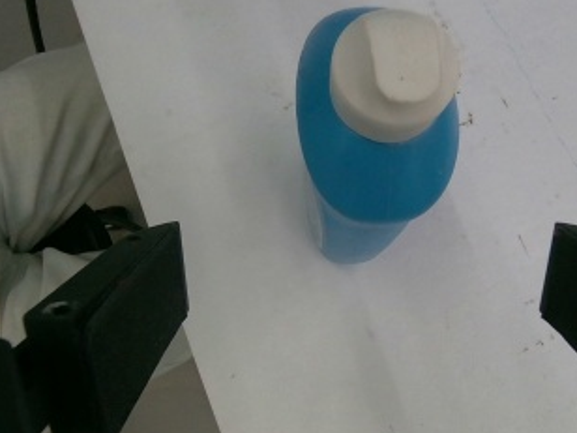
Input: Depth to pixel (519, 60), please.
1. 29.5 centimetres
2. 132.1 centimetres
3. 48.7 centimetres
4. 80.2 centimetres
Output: 1. 29.5 centimetres
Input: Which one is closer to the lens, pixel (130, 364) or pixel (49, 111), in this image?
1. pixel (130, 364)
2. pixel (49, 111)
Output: 1. pixel (130, 364)
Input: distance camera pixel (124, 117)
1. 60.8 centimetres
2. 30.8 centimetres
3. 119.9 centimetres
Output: 2. 30.8 centimetres
